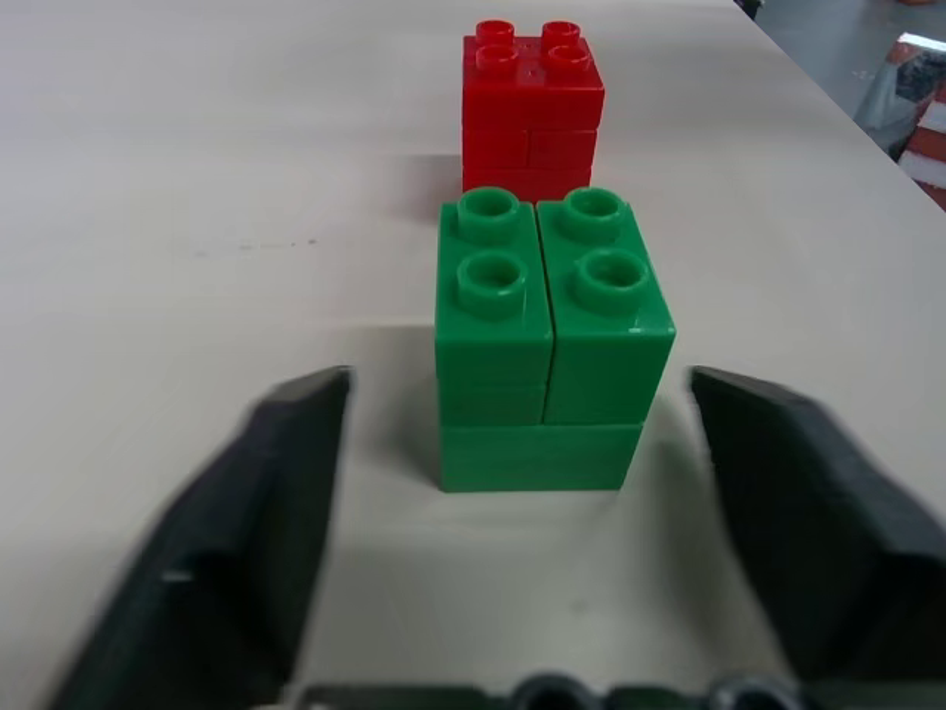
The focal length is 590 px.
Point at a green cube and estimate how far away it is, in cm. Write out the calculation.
Location: (615, 332)
Edge pixels: (551, 307), (663, 304)
Size in pixels = √((663 - 551)² + (307 - 304)²) = 112 px
True size ≈ 1.5 cm
Depth = focal length × true size / size in pixels = 590 × 1.5 / 112 = 7.9 cm
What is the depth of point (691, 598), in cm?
8.3
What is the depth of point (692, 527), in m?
0.09
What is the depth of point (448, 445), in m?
0.09
